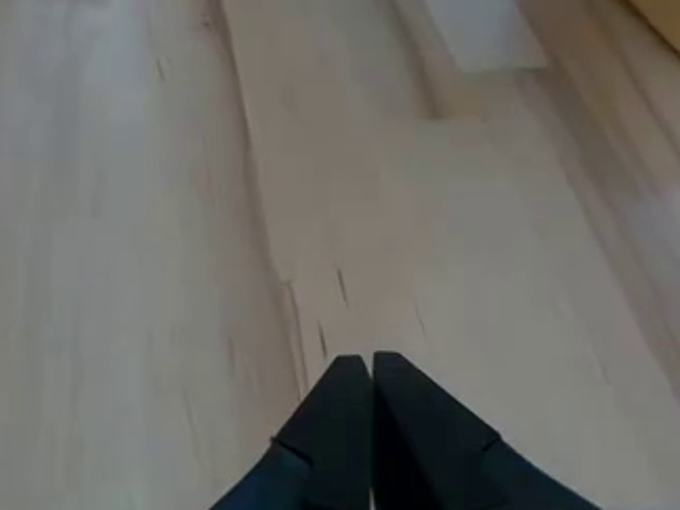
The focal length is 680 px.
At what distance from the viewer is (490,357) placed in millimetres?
214

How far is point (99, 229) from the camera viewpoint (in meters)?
0.230

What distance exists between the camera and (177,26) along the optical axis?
299 mm

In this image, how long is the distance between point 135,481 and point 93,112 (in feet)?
0.495

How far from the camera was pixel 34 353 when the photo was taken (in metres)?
0.201

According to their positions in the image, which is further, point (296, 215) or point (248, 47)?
point (248, 47)

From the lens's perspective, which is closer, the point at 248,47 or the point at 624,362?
the point at 624,362

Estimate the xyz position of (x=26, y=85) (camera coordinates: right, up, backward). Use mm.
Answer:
(-129, 70, -270)

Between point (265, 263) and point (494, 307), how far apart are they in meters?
0.076

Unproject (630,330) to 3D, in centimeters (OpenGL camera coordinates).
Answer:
(9.2, -2.4, -22.4)

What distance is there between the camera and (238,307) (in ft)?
0.712

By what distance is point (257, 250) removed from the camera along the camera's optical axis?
231mm

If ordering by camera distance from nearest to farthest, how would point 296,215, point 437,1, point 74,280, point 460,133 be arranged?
point 74,280
point 296,215
point 460,133
point 437,1

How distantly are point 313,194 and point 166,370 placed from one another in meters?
0.085

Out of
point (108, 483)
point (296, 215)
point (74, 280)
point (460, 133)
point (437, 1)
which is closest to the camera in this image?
point (108, 483)

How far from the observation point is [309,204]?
0.802 ft

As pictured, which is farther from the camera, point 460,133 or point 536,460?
point 460,133

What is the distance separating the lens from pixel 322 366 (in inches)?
8.17

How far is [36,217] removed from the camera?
231 mm

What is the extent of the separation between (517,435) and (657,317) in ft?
0.220

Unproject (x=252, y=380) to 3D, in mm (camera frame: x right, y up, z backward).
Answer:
(-26, -38, -202)

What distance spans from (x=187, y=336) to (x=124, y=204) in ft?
0.195

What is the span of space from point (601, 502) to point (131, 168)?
0.188m
